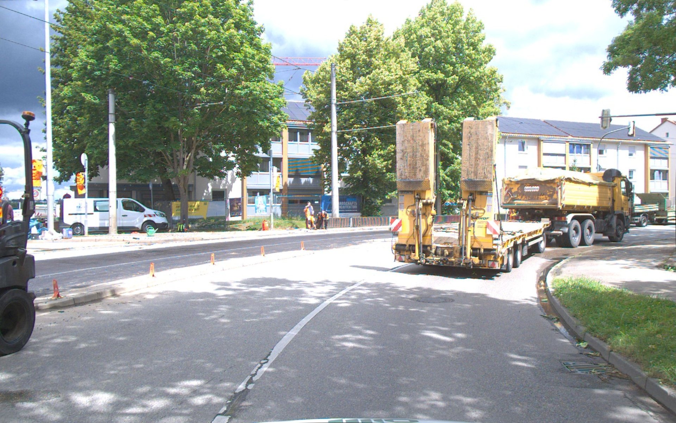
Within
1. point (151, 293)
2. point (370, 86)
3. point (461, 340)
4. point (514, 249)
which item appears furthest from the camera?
point (370, 86)

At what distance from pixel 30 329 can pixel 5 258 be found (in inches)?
32.2

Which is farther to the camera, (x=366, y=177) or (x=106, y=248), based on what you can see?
(x=366, y=177)

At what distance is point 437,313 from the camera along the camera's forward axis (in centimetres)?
853

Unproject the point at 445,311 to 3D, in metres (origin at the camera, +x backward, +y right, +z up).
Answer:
(-8.72, 1.56, -1.51)

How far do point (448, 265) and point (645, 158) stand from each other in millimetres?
64013

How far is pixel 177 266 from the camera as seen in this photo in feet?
47.9

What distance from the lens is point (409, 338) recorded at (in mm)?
6890

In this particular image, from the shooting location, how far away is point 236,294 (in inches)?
399

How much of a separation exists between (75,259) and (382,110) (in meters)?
33.5

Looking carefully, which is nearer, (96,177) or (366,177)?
(96,177)

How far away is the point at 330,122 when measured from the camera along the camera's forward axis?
39.7 meters

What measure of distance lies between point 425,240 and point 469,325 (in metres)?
5.29

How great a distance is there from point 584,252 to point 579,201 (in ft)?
14.0

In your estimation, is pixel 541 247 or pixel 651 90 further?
pixel 651 90

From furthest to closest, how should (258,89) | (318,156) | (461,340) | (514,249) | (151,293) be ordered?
(318,156), (258,89), (514,249), (151,293), (461,340)

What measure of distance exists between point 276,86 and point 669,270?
24584mm

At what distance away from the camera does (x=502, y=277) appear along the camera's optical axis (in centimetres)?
1288

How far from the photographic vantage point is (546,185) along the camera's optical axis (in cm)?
2214

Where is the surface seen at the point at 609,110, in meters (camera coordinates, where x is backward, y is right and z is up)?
(-30.64, 14.34, 5.02)

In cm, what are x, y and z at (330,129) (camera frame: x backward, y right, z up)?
(-3938, -90, 516)

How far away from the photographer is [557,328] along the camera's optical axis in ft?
25.3

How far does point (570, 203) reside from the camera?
22.5 metres
